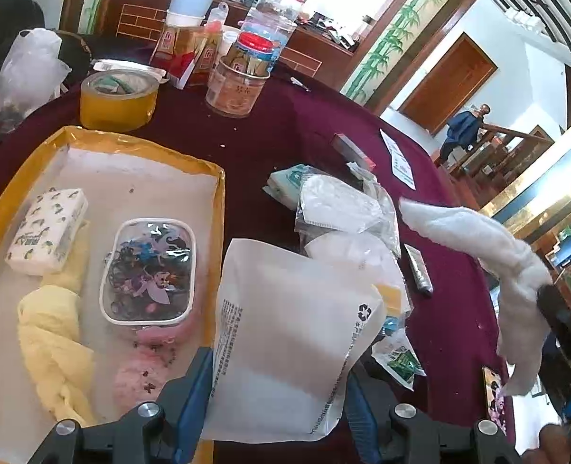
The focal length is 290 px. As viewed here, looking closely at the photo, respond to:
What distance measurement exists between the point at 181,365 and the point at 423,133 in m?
5.113

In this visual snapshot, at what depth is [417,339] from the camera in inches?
13.01

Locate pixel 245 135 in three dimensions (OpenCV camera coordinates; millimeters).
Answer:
(-59, -147, 422)

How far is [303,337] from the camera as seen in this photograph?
0.310ft

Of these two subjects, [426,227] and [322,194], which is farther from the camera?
[322,194]

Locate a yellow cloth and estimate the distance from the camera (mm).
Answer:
(52, 349), 118 mm

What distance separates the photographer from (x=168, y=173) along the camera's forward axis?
11.30 inches

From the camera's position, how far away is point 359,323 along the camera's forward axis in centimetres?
9.9

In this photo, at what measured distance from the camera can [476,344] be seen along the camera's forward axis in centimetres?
40.0

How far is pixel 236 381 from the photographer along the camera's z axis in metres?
0.090

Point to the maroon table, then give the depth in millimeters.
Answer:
[280, 140], 459 millimeters

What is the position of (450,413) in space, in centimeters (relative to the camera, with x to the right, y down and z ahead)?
(22.2, 22.6, 28.1)

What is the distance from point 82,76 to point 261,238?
416 mm

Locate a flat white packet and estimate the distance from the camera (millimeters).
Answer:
(289, 349), 93 millimeters

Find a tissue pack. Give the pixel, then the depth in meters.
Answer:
(47, 230), 0.163 meters

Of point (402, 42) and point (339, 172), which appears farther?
point (402, 42)

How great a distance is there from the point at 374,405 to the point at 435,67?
5150mm

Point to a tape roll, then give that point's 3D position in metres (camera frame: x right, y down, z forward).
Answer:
[118,102], at (-0.196, -0.165, 0.286)

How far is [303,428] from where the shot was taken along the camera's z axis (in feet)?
0.305

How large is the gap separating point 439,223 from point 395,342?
18.3 cm

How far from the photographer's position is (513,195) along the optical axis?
1792mm

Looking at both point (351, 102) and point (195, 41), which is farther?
point (351, 102)
